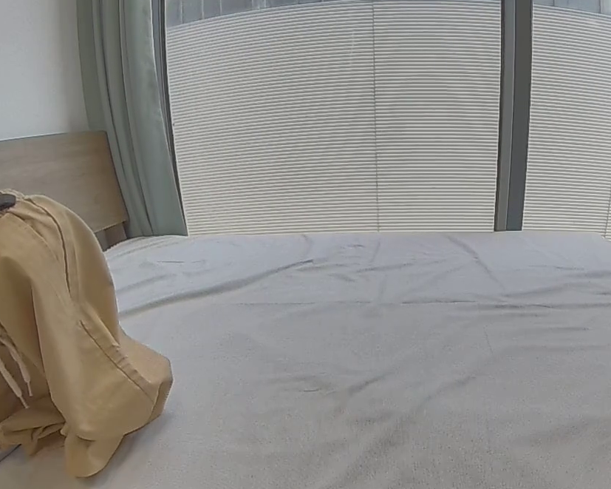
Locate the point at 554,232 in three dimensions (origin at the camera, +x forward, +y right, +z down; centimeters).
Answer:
(124.9, 92.1, -7.2)

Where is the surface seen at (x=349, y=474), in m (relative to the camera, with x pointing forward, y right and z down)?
(0.374, 0.039, 0.251)

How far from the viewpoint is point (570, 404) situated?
39.9cm

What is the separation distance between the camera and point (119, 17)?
141.2 centimetres

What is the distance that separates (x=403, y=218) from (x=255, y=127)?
2.318ft

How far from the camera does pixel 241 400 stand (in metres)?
0.539

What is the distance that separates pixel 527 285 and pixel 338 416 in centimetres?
59.9

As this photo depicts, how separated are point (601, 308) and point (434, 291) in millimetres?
380

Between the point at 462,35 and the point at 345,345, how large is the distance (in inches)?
51.75

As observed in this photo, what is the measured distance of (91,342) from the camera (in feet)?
1.495

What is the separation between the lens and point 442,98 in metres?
1.414

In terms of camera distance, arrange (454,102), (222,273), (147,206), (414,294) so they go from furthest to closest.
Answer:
(147,206)
(454,102)
(222,273)
(414,294)

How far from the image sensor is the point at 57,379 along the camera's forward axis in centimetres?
41.5

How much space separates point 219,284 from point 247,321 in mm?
257

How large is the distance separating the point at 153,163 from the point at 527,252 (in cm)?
143.0

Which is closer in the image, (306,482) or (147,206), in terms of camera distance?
(306,482)

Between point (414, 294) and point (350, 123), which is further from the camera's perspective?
point (350, 123)

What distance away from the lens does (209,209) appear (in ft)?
5.610

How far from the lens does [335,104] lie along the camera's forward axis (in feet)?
4.958

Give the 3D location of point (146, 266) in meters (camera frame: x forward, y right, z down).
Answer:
(1.254, -0.521, 0.061)

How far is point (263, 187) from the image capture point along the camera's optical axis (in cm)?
164.1

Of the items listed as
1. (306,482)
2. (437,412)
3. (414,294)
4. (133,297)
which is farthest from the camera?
(133,297)

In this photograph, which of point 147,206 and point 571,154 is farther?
point 147,206
